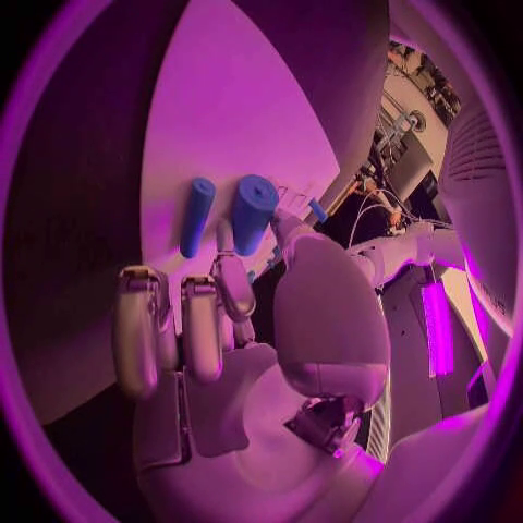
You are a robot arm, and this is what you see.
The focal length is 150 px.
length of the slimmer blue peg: 49mm.
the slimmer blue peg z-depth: 82mm.
